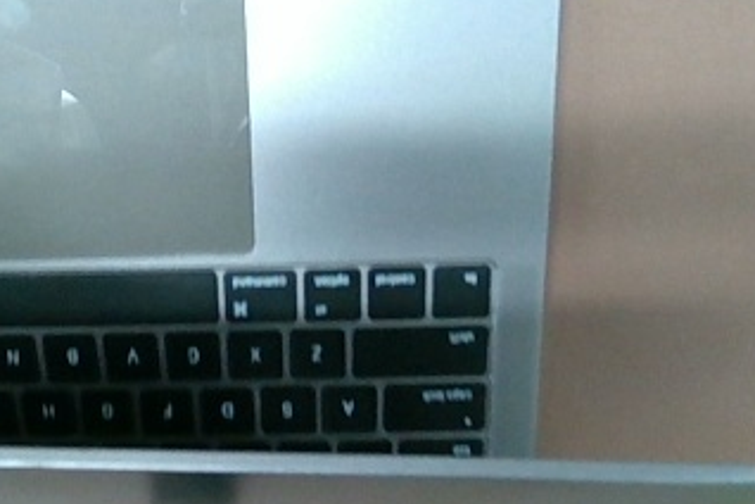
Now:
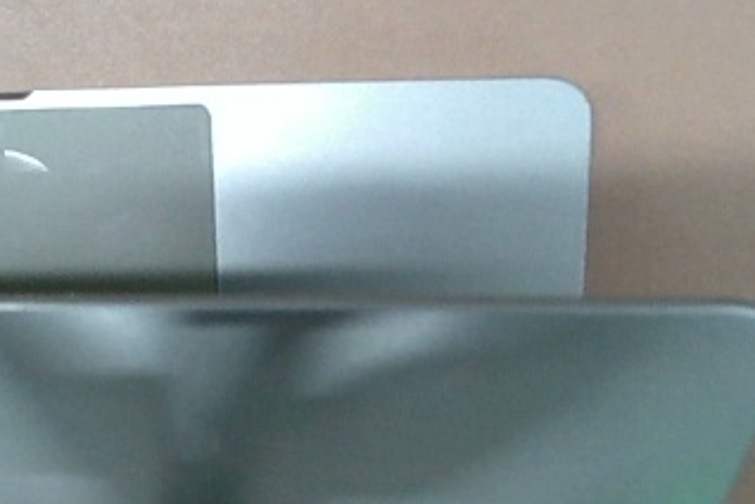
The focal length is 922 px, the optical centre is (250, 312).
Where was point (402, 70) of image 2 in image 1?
out of view
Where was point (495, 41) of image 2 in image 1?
out of view
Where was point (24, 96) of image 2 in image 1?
out of view
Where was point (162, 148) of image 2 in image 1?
out of view
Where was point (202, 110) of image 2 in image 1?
out of view
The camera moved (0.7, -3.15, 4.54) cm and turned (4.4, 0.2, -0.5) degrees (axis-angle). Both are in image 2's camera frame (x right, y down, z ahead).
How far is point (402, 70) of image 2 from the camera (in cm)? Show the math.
In image 1: out of view, so can't triangulate
Estimated depth: about 21.1 cm
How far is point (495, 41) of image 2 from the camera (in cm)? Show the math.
In image 1: out of view, so can't triangulate
Estimated depth: about 20.8 cm
